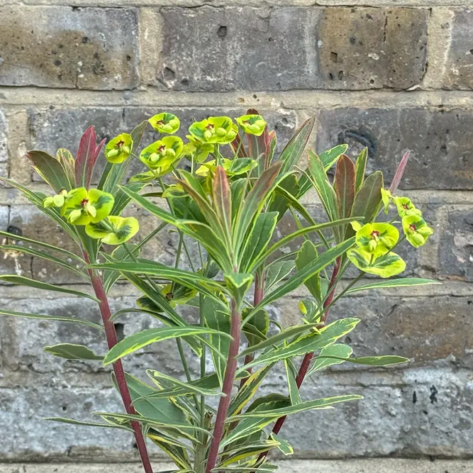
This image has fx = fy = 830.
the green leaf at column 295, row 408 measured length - 81mm
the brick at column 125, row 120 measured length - 228mm
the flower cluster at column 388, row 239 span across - 44mm
